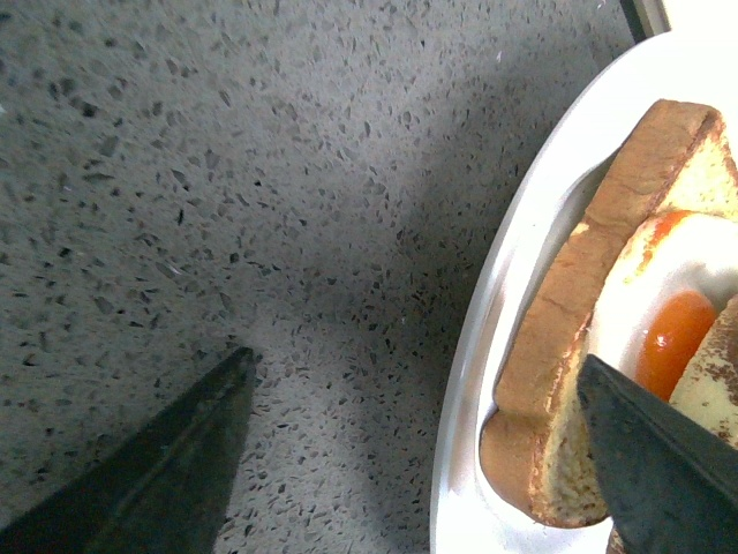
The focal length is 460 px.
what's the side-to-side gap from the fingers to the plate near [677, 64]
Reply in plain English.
Roughly 8 centimeters right.
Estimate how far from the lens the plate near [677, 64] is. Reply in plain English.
13 centimeters from the camera.
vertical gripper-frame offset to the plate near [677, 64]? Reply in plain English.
Nudge it 6 centimeters up.
